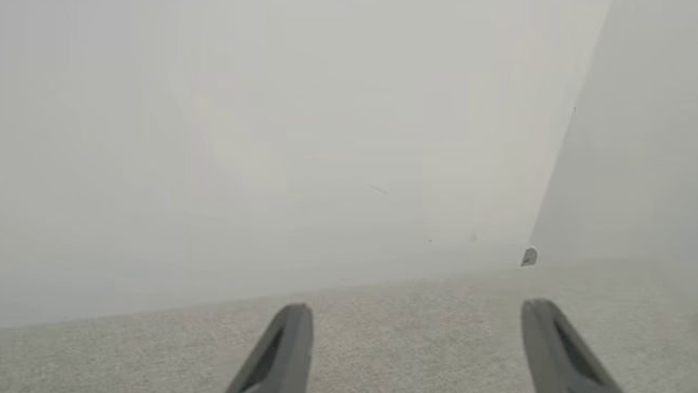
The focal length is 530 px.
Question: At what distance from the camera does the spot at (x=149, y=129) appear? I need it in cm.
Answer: I'd estimate 40.9 centimetres.

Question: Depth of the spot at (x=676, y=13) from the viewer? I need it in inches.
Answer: Approximately 25.7 inches.

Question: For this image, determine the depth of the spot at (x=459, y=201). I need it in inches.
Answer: About 23.0 inches from the camera.

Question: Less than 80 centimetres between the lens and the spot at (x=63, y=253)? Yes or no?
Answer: Yes.

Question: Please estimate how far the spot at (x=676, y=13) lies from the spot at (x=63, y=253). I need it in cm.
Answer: 73.7 centimetres

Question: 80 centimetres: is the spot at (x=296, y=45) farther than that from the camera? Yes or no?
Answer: No.

